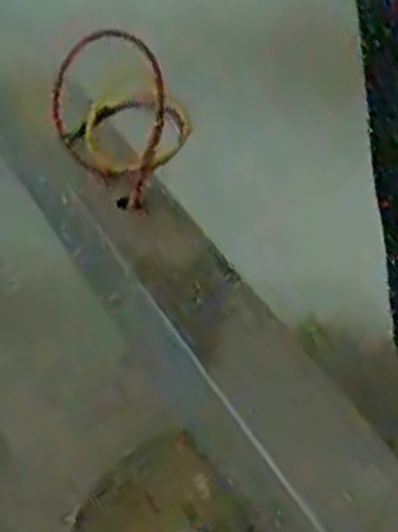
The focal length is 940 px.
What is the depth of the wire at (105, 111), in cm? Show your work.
Opposite edges: (68, 51), (167, 163)
True size ≈ 7.5 cm
Size in pixels = √((167 - 68)² + (163 - 51)²) = 149 px
Depth = focal length × true size / size in pixels = 940 × 7.5 / 149 = 47.3 cm
